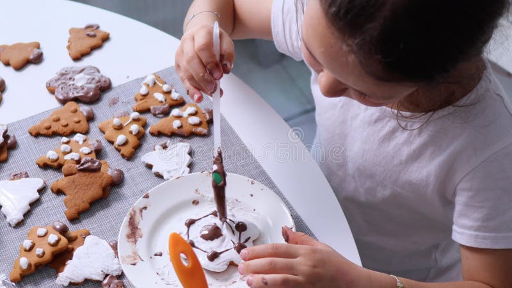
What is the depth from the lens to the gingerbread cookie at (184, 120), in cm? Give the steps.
Edges: (148, 130), (210, 130)
True size parallel to the image plane ~ 12.0 cm
Size in pixels = 210 - 148 = 62 px
Focal length ~ 510 px
Depth = focal length * true size / size in pixels = 510 * 12.0 / 62 = 98.7 cm
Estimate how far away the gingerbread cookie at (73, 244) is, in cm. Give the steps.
Edges: (58, 221), (58, 273)
True size parallel to the image plane ~ 8.5 cm
Size in pixels = 273 - 221 = 52 px
Depth = focal length * true size / size in pixels = 510 * 8.5 / 52 = 83.4 cm
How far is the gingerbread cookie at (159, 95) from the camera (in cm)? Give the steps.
Edges: (146, 76), (183, 104)
True size parallel to the image plane ~ 9.5 cm
Size in pixels = sqrt((183 - 146)**2 + (104 - 76)**2) = 46 px
Depth = focal length * true size / size in pixels = 510 * 9.5 / 46 = 105.3 cm
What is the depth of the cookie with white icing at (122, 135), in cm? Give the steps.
Edges: (99, 123), (132, 157)
True size parallel to the image plane ~ 9.1 cm
Size in pixels = sqrt((132 - 99)**2 + (157 - 123)**2) = 47 px
Depth = focal length * true size / size in pixels = 510 * 9.1 / 47 = 98.7 cm
